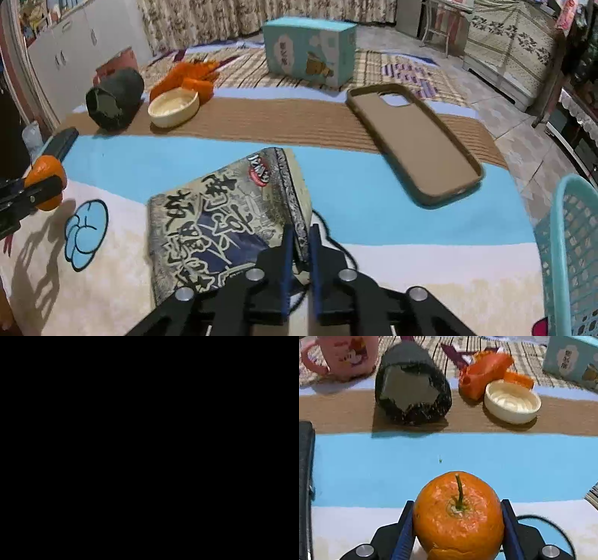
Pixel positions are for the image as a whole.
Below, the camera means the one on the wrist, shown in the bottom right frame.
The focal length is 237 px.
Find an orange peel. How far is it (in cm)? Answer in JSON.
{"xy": [459, 523], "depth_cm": 9.1}
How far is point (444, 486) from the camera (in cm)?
10.4
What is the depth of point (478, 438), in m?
0.219
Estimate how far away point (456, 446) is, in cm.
21.0
